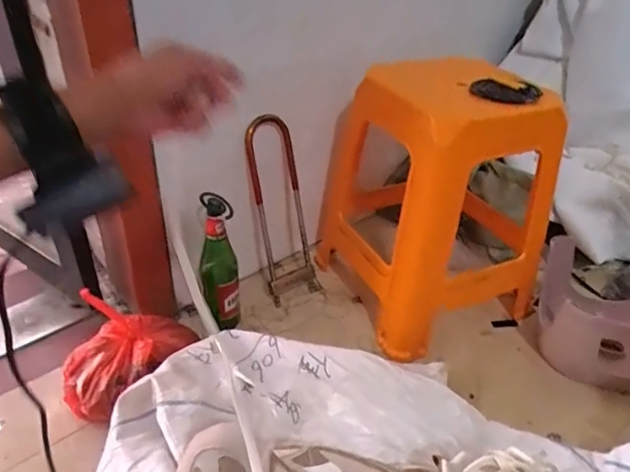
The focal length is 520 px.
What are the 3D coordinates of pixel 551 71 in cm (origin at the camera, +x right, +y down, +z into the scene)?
(65.0, -45.2, 141.8)

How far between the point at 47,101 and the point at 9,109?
0.074 feet

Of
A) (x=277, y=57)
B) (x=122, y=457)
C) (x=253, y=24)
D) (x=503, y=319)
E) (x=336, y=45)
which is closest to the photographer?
(x=253, y=24)

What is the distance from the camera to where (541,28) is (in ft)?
4.552

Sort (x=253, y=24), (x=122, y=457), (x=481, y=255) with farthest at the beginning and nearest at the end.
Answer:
(x=481, y=255), (x=122, y=457), (x=253, y=24)

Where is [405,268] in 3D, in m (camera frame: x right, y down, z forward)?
(0.161, 0.058, 0.922)

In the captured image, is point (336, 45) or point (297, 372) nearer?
point (297, 372)

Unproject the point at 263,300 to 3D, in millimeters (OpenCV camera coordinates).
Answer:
(-103, 129, 1032)

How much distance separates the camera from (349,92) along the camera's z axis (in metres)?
1.088

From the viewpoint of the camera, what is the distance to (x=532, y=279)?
104.1 cm

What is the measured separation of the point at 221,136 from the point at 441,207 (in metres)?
0.380

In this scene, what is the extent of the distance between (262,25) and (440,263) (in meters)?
0.513

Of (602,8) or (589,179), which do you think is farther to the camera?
(602,8)

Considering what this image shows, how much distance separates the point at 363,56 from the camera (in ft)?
3.317

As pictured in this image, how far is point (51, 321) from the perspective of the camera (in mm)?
959

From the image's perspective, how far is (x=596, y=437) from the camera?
867 mm

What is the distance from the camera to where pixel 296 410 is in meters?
0.760

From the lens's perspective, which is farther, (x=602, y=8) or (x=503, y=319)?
(x=602, y=8)

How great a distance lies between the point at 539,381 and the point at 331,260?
0.481 metres

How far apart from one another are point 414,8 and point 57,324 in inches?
37.48

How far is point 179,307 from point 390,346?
1.379 ft

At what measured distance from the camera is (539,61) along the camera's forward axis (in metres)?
1.444

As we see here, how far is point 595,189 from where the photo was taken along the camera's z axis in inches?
44.86
